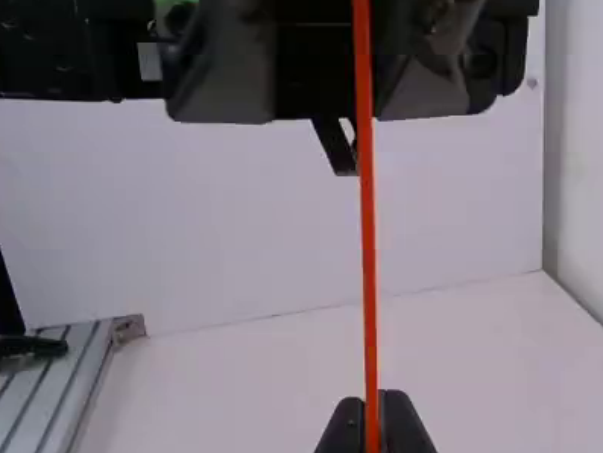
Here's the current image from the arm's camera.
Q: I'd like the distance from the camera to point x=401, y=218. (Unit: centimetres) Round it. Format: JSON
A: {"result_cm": 86}
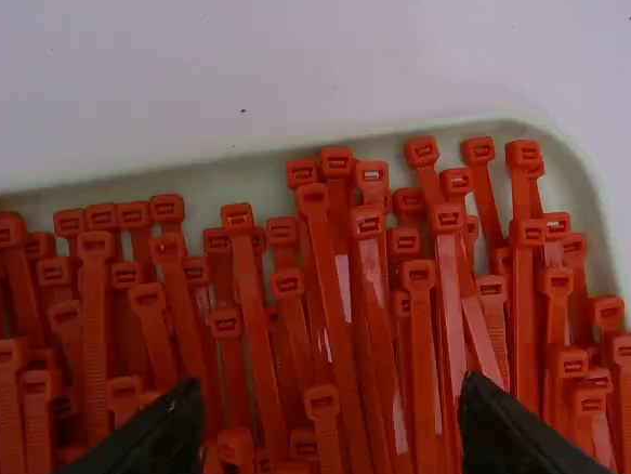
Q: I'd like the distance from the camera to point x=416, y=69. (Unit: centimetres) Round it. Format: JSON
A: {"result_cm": 14}
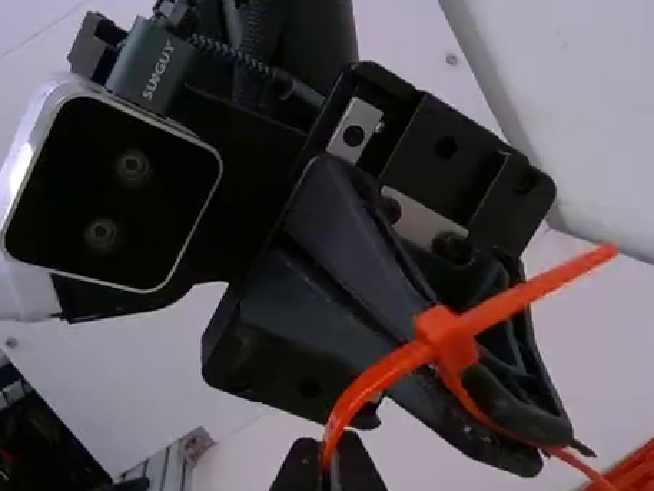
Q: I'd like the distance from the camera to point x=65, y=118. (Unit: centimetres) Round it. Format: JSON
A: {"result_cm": 12}
